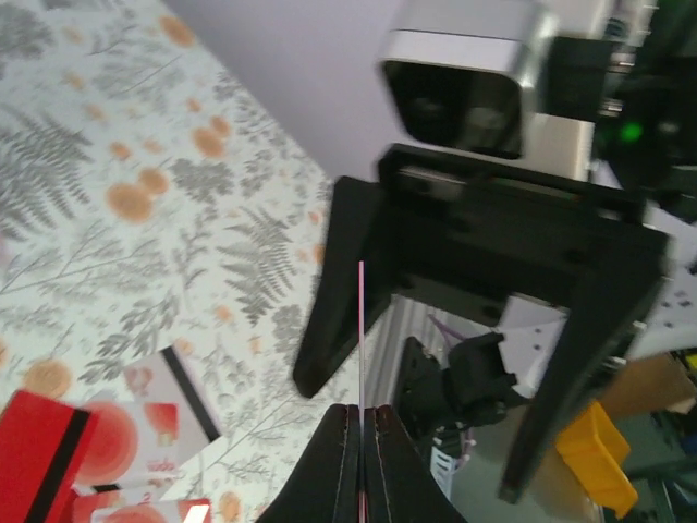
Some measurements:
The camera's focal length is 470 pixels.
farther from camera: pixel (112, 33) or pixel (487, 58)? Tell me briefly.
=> I'd go with pixel (112, 33).
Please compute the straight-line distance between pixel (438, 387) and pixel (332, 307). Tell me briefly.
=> Around 43 centimeters, point to point.
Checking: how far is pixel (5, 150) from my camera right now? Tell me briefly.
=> It's 37 centimeters away.
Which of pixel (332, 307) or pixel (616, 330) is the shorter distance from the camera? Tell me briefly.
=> Looks like pixel (616, 330).
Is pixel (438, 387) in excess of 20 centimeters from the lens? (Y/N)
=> Y
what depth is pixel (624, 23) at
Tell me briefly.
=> Close to 17 centimeters.
